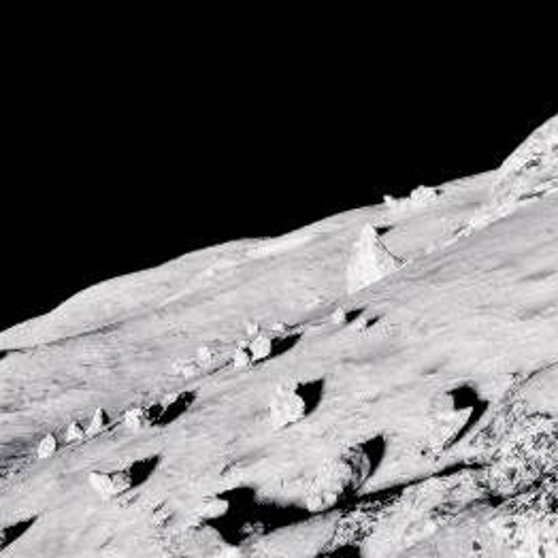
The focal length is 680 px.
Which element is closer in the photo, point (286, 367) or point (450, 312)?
point (450, 312)

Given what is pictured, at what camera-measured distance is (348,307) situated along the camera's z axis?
12791mm

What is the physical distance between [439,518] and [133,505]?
5.03 metres

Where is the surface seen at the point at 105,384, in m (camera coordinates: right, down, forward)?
(-15.00, 8.60, 66.52)

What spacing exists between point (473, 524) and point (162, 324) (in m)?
79.2

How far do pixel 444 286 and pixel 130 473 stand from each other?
195 inches

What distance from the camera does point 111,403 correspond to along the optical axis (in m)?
58.2

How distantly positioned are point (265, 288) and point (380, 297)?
66524 millimetres

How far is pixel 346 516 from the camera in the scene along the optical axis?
569 centimetres

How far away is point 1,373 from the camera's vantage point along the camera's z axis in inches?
3194

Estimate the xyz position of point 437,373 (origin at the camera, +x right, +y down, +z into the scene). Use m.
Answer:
(1.80, 1.00, 7.79)

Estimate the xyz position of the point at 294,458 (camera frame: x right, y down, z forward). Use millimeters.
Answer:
(229, 1813, 7807)

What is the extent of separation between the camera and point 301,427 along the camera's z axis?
333 inches

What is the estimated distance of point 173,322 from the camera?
8134 cm

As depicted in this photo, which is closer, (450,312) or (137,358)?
(450,312)

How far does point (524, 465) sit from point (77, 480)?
8.00m

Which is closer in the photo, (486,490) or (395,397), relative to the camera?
(486,490)

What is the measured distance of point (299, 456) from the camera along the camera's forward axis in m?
7.80

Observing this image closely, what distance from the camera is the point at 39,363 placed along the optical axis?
81370 millimetres

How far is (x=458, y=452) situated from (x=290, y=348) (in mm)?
6045

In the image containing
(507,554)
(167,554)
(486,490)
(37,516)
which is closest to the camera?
(507,554)

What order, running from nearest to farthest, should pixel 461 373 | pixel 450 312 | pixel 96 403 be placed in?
pixel 461 373, pixel 450 312, pixel 96 403

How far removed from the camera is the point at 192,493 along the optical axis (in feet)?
27.6
